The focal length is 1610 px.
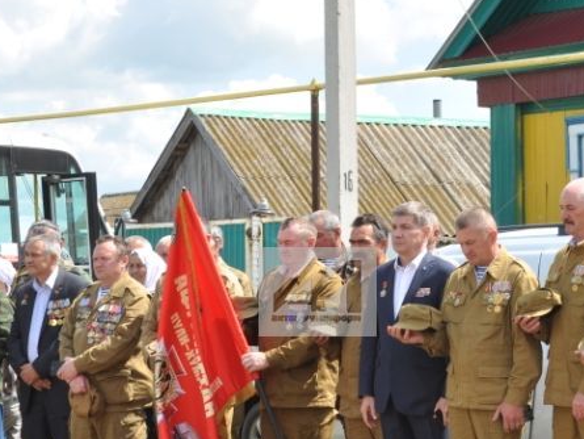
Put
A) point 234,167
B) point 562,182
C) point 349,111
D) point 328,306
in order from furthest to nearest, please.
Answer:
point 234,167
point 562,182
point 349,111
point 328,306

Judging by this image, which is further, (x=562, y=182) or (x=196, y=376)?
(x=562, y=182)

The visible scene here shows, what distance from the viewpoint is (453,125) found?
43030 millimetres

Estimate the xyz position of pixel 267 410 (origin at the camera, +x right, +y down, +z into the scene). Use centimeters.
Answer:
(-15, 117, 983)

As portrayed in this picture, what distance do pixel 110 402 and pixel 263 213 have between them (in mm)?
12283

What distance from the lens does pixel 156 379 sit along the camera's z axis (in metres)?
10.1

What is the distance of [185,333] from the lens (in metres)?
9.95

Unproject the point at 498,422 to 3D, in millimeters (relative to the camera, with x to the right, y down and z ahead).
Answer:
(1112, 1094, 8631)

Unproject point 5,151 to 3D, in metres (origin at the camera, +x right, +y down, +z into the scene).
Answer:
(-3.27, -0.77, 18.50)

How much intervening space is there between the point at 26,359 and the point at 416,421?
10.6ft

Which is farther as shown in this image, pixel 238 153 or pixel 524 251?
pixel 238 153

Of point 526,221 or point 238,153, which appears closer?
point 526,221

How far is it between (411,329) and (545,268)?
82.9 inches

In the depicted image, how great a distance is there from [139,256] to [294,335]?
2.53 metres

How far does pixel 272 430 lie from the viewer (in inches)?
395

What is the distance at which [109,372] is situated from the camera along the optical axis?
1045cm

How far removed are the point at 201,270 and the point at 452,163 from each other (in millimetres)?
31674

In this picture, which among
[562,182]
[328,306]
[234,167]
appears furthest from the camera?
[234,167]

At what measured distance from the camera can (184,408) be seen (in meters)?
9.92

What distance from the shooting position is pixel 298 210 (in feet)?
128

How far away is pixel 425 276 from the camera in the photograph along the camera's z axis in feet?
30.4

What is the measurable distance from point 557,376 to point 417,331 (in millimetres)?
845

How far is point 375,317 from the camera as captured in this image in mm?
9508
